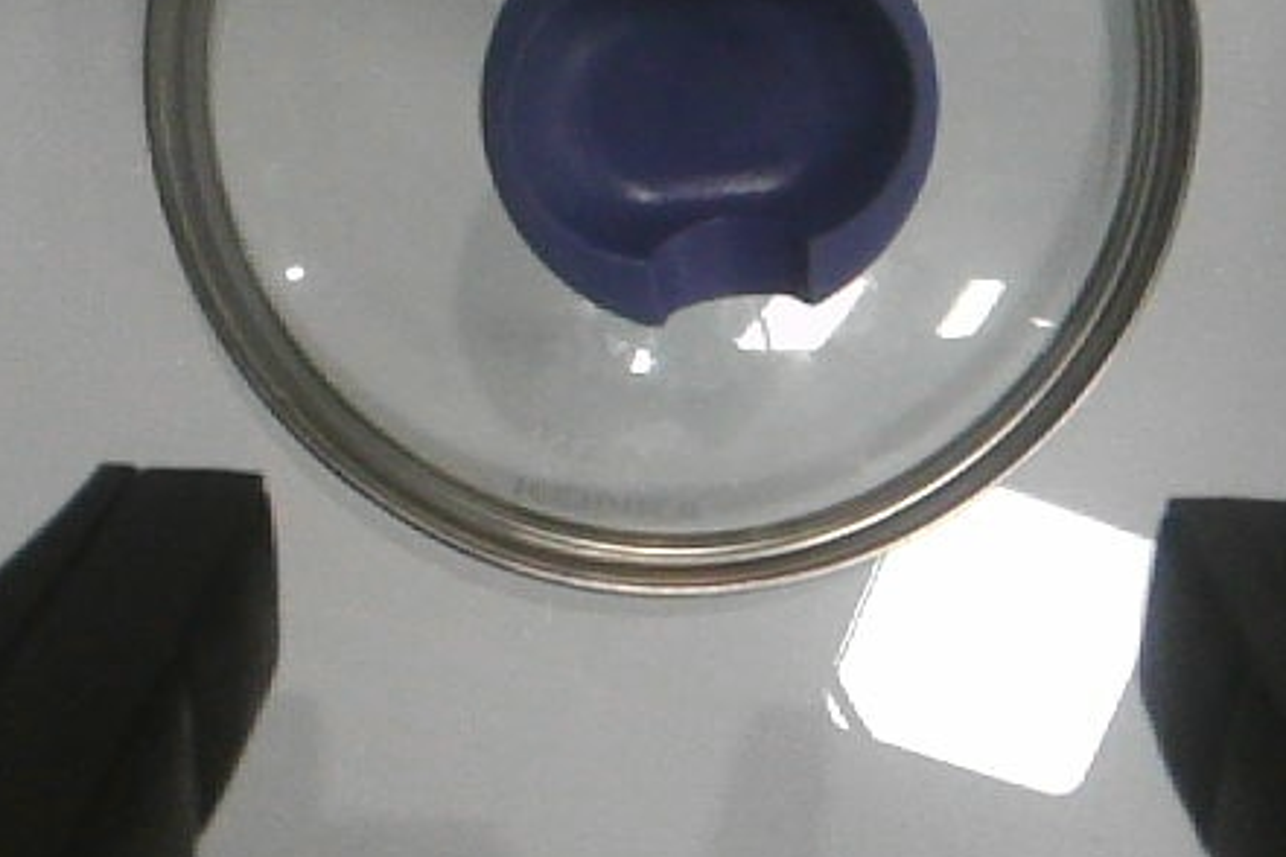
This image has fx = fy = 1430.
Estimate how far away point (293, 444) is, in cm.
24.9
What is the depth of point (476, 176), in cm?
24.6
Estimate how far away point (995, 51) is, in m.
0.251
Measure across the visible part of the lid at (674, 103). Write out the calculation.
Real size ~ 17.5 cm
Edge pixels: (150, 103), (1194, 103)
Size in the image = 1194 - 150 = 1044 px
